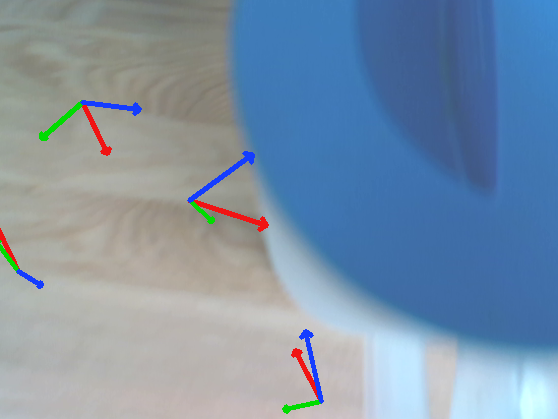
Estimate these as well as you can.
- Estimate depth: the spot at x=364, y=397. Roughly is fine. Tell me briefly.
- Maybe 34 cm.
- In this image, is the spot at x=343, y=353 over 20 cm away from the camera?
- yes
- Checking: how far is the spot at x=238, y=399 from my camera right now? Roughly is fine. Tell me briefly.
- Around 34 cm.
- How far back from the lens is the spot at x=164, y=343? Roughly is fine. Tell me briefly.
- Roughly 35 cm from the viewpoint.
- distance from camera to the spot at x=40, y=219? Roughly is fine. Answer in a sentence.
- I'd say 36 cm.
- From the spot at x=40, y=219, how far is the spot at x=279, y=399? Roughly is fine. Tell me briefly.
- Close to 17 cm.
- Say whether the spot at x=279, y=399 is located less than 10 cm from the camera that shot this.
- no
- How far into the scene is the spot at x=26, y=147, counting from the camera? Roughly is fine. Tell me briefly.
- Around 37 cm.
